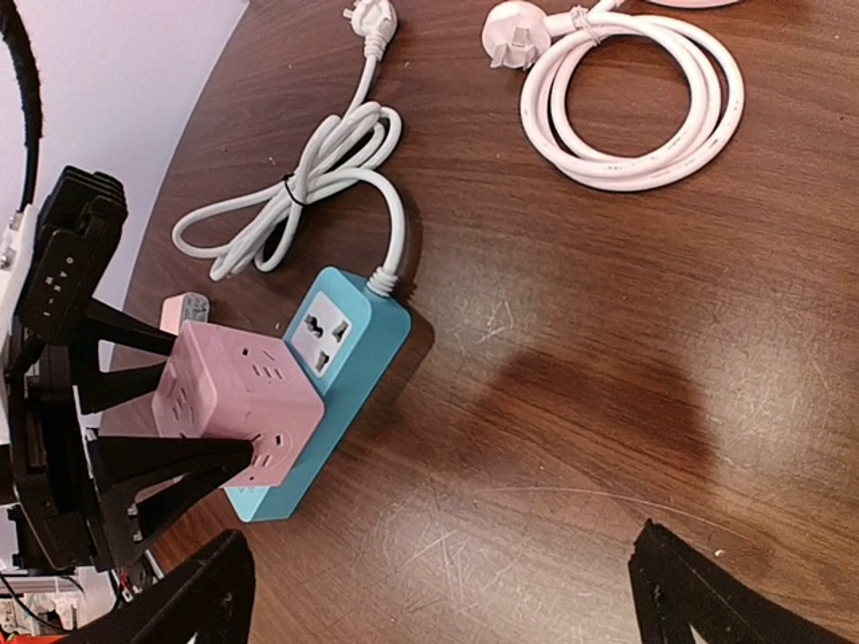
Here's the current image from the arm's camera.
gap between jaw tips and the pink plug? [millimeters]
=> 125
